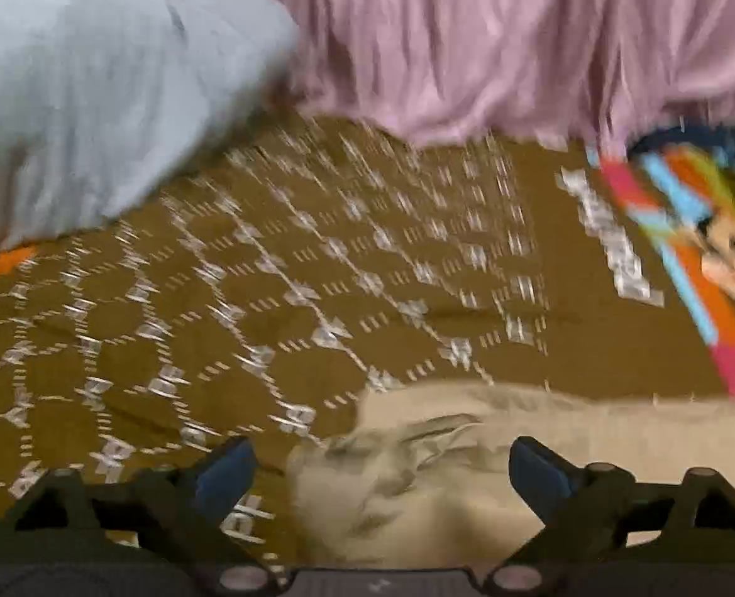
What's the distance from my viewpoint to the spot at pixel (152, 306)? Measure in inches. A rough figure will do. Approximately 17 inches
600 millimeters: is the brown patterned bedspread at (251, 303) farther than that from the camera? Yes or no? No
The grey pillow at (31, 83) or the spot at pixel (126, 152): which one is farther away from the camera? The spot at pixel (126, 152)
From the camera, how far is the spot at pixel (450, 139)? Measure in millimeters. Approximately 911 millimeters
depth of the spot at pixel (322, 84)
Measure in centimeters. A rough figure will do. Approximately 120 centimeters
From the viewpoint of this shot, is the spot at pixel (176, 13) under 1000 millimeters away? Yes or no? Yes
